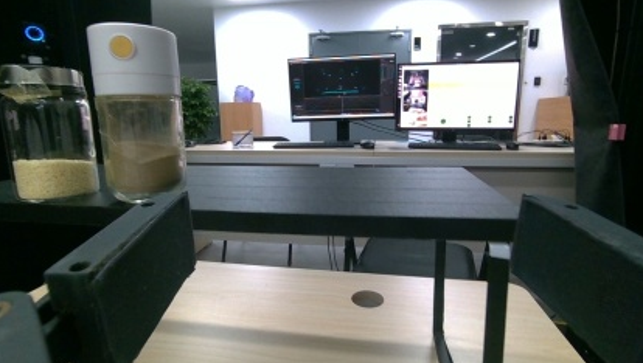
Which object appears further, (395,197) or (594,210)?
(594,210)

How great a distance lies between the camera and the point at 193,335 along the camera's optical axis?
1.446ft

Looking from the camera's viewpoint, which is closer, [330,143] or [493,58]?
[330,143]

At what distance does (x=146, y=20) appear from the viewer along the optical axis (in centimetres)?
138.0

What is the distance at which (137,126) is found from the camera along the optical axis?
0.242 m

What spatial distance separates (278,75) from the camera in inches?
185.10

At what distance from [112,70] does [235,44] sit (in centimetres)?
501.2

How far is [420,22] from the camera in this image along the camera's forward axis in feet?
13.966

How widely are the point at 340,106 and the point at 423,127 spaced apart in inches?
18.55

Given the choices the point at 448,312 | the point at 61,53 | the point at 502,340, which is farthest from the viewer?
the point at 61,53

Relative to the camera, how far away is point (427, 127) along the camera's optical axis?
1785 millimetres

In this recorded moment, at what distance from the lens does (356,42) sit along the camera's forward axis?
440.0cm

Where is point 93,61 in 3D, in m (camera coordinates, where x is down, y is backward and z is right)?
(-0.085, -0.235, -0.160)

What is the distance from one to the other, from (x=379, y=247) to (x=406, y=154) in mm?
525

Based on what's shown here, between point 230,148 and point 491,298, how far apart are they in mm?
1752

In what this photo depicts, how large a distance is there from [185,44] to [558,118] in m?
5.086

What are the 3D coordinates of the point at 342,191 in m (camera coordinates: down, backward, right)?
(0.009, -0.289, 0.018)

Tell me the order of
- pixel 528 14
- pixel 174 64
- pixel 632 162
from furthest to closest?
pixel 528 14 > pixel 632 162 > pixel 174 64

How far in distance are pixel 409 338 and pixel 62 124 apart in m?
0.433

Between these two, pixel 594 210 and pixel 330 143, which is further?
pixel 330 143

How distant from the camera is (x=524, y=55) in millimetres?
4129

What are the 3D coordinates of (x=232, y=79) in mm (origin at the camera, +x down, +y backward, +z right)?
(-1471, -4861, -1290)

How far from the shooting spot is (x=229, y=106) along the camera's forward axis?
15.356 feet
